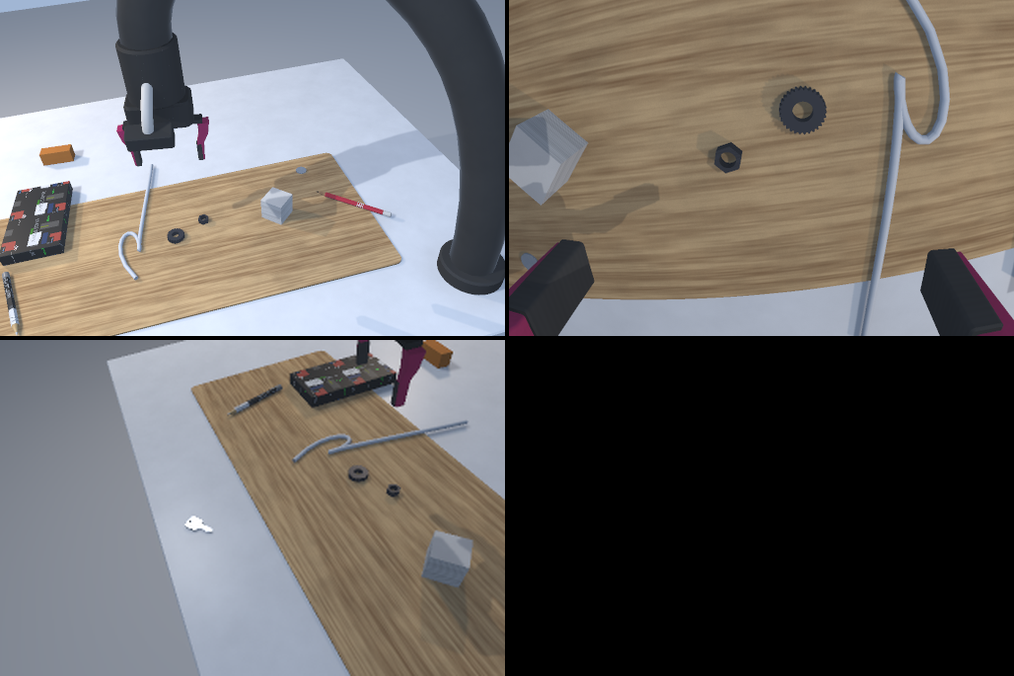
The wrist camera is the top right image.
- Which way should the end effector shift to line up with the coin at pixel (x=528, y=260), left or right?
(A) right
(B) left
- (B) left
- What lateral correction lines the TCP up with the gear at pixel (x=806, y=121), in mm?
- 18 mm to the right
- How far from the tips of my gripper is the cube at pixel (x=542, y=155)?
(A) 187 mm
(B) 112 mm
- (A) 187 mm
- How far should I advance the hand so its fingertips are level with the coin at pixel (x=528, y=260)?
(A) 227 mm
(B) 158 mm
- (B) 158 mm
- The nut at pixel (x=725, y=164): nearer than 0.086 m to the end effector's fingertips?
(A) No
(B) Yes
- (A) No
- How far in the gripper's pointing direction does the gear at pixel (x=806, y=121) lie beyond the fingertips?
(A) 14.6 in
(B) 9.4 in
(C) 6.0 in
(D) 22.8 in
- (C) 6.0 in
